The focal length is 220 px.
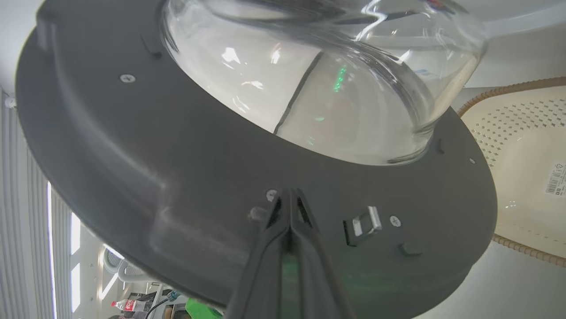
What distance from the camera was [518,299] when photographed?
35.5 cm

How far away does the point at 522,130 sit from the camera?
365 mm

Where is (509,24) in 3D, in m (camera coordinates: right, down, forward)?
(0.293, -0.174, 0.262)

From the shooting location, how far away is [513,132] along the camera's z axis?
0.37 metres

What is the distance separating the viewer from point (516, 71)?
340 mm

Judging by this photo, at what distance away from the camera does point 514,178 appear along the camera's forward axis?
39.2 cm

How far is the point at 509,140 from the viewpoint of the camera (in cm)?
37.7

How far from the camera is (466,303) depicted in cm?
41.9

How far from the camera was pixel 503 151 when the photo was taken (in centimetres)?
38.4

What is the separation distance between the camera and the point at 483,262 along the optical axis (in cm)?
42.2
